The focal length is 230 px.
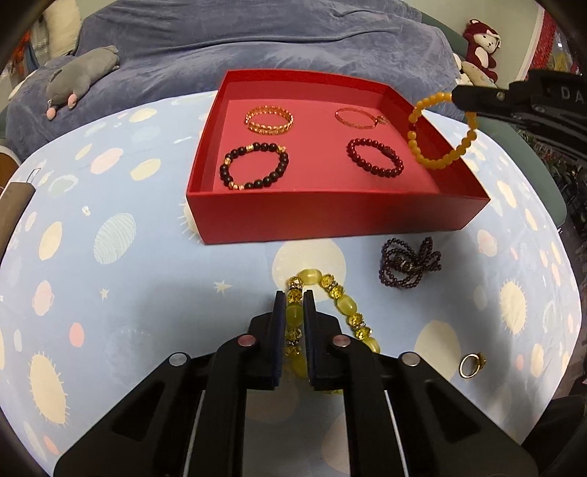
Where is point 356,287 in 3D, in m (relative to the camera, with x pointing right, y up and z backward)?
(0.042, -0.033, -0.145)

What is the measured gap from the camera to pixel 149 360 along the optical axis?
102mm

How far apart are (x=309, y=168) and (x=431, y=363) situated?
0.192m

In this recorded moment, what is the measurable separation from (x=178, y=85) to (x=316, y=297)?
2.504 ft

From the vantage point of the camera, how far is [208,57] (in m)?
0.557

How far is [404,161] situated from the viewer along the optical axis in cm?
23.1

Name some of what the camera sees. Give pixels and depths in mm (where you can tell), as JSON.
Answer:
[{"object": "yellow crystal bracelet", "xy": [338, 294]}, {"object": "orange bead bracelet", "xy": [436, 133]}, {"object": "dark red bead bracelet", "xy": [374, 157]}, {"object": "black bead bracelet", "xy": [254, 165]}, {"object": "spotted tablecloth", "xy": [110, 275], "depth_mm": 125}, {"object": "gold chain bracelet", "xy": [269, 119]}]

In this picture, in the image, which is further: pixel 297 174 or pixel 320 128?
pixel 320 128

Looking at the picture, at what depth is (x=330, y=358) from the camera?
6.9 cm

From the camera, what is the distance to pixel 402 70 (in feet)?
2.317

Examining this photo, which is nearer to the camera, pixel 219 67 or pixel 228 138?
pixel 228 138

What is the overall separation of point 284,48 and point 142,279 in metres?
0.925

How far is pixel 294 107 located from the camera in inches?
10.55

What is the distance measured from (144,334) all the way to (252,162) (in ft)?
0.544

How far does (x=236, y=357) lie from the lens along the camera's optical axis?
64 mm

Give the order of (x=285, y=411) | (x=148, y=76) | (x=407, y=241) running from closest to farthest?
(x=285, y=411) → (x=407, y=241) → (x=148, y=76)

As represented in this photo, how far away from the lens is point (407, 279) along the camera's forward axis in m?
0.149

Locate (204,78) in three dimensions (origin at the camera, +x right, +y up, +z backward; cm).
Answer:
(-28.4, 51.0, -54.6)
